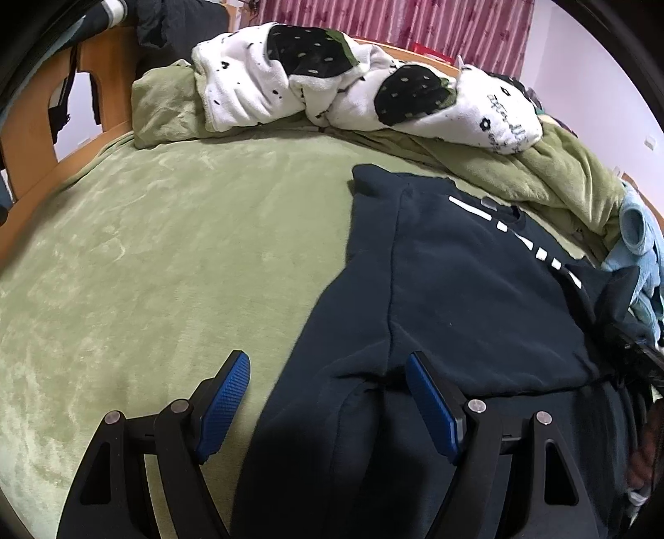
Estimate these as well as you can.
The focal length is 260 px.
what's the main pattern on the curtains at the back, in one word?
stripes
What's the length of the vector from the dark navy sweatshirt near column 477, row 290 to the green bed cover near column 186, row 257?
25.6 centimetres
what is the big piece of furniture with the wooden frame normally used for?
sleeping on
How far from the camera would you say the point at column 257, row 117 is?
36.2 centimetres
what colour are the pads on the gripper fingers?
they're blue.
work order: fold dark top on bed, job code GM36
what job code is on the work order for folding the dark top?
job code GM36
